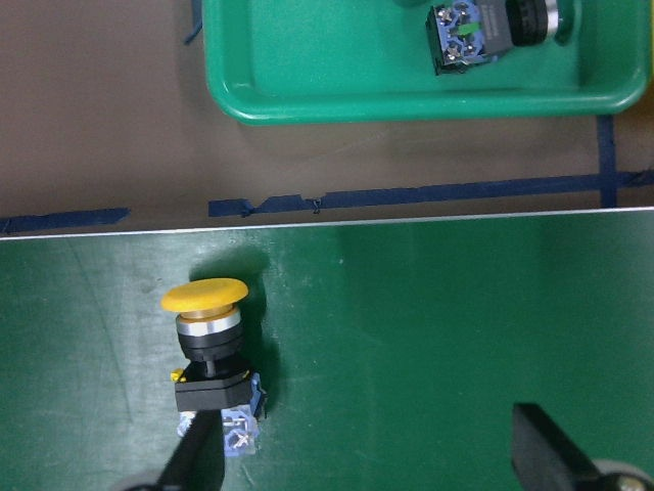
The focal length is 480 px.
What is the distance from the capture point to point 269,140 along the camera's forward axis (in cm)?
29.6

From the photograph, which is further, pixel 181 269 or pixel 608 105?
pixel 608 105

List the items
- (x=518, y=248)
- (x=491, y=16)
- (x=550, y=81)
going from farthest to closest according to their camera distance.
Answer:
1. (x=550, y=81)
2. (x=491, y=16)
3. (x=518, y=248)

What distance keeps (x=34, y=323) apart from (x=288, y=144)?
0.556 feet

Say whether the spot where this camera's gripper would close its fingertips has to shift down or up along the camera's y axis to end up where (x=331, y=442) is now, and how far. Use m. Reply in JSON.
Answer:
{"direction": "down", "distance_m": 0.041}

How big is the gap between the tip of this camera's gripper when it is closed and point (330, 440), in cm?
8.9

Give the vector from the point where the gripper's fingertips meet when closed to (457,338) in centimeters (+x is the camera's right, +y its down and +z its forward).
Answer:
(5.1, -1.2, 7.4)

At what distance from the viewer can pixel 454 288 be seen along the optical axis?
232mm

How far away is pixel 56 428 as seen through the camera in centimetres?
24.1

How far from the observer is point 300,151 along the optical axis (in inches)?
11.64

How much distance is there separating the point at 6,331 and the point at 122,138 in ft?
0.428

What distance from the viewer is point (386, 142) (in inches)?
11.58

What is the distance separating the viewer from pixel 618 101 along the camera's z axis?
263 millimetres

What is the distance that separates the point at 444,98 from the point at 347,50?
2.63 inches

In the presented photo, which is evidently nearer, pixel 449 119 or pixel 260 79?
pixel 449 119

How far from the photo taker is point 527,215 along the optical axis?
0.227 metres

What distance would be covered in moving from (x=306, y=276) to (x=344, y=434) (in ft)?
0.268

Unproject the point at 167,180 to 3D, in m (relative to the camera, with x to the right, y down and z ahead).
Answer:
(-0.102, -0.041, 0.300)

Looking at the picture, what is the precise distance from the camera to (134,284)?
0.235m

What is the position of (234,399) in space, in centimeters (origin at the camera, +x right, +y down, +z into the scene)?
(-4.3, 7.0, 21.7)

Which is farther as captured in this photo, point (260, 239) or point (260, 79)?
point (260, 79)

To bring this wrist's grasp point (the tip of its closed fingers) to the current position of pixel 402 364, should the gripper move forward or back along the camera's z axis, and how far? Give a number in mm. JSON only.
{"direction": "forward", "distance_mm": 75}

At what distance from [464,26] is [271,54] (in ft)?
0.372

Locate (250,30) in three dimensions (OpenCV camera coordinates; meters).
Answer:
(-0.047, -0.131, 0.288)

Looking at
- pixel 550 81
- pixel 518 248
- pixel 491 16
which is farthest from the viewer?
pixel 550 81

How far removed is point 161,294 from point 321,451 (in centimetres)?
11.2

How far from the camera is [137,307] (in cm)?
23.6
